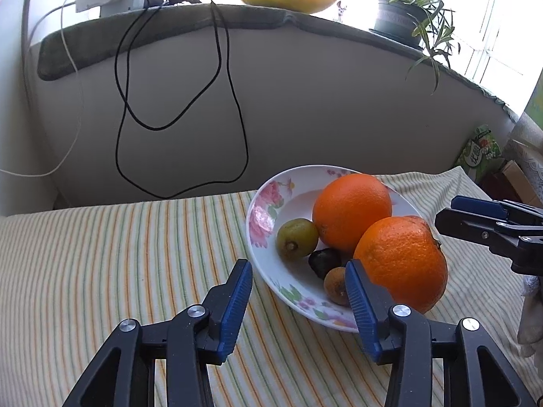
### When you look at this picture and think about how far things are from the camera, which would you say is nearer, the dark nut or the floral plate? Tell me briefly.
The dark nut.

### how far apart the small brown fruit at (x=335, y=287) and the green packet at (x=481, y=150)
I need it in cm. No need to be exact. Answer in a sentence.
I'd say 81 cm.

### How far should the jaws open to grab the green fruit at (x=297, y=238) (cm)? No need to be exact. Tell me briefly.
The green fruit at (x=297, y=238): about 3 cm.

### Between the small brown fruit at (x=335, y=287) and the green packet, what's closest to the camera? Answer in a sentence.
The small brown fruit is in front.

### Tell me the distance from the viewpoint to the green fruit at (x=297, y=238). I need it in cm. No need to be exact. Answer in a sentence.
Its depth is about 18 cm.

